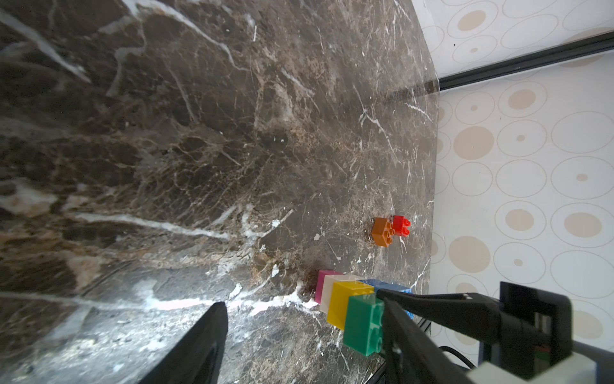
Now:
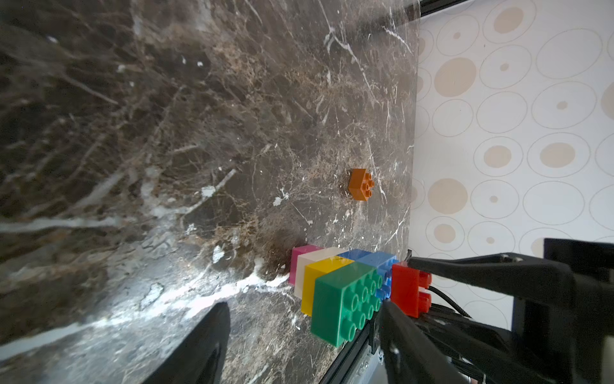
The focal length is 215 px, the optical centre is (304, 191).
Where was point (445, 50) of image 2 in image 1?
[463, 119]
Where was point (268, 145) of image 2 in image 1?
[315, 193]
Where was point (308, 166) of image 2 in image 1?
[340, 211]
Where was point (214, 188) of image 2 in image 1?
[279, 221]
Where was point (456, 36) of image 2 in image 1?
[473, 108]
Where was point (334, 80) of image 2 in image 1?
[364, 146]
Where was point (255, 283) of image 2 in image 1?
[295, 301]
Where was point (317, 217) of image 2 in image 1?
[344, 255]
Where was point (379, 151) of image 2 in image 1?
[399, 203]
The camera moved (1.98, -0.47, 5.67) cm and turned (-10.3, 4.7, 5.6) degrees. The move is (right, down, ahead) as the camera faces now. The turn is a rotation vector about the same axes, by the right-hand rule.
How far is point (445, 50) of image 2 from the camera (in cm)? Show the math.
In image 1: (463, 119)
Lens distortion: small, but non-square pixels can throw off triangulation
Estimated depth: about 65.2 cm
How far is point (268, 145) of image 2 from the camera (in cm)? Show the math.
In image 1: (315, 193)
Lens distortion: small
With the camera's turn undone = (315, 193) rotated by (10.3, -4.7, -5.6) degrees = (296, 154)
Parallax in x = 296 - 268 = 28 px
Pixels from centre = 296 - 304 = -8 px
Depth = (focal length * move right - pixels from centre * move ahead) / parallax = (215 * 1.98 - (-8) * 5.67) / 28 = (425.7 - (-45.36)) / 28 = 471.06 / 28 = 16.8 cm
